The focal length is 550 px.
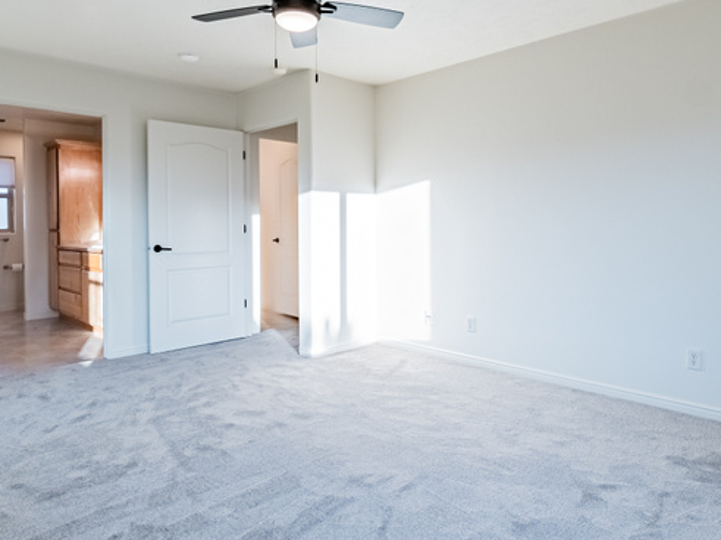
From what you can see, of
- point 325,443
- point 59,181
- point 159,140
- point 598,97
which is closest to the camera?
point 325,443

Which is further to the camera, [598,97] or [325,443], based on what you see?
[598,97]

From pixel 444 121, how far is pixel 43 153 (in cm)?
540

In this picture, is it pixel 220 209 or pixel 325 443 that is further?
pixel 220 209

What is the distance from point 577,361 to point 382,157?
249cm

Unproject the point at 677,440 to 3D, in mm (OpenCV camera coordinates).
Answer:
(1670, 877, 2939)

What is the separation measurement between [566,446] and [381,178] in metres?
3.00

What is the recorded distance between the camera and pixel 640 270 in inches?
136

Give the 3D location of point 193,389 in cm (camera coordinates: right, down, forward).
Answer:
(-116, 80, 393)

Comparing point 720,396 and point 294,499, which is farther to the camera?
point 720,396

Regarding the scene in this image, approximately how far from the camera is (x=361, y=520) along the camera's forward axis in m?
2.24

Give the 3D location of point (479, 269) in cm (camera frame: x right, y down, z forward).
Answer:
(96, -3, 438)

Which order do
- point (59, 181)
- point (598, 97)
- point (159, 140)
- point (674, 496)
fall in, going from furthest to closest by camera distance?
point (59, 181) > point (159, 140) > point (598, 97) > point (674, 496)

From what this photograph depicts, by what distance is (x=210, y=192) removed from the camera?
520 centimetres

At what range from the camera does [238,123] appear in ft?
18.0

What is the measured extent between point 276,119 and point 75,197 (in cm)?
298

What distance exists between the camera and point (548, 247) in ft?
12.9

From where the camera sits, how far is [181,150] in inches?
195

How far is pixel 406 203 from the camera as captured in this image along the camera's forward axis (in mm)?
4939

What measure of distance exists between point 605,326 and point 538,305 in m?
0.50

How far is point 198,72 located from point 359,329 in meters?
2.70

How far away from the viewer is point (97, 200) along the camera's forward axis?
641 cm

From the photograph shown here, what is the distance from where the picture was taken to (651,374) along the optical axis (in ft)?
11.4
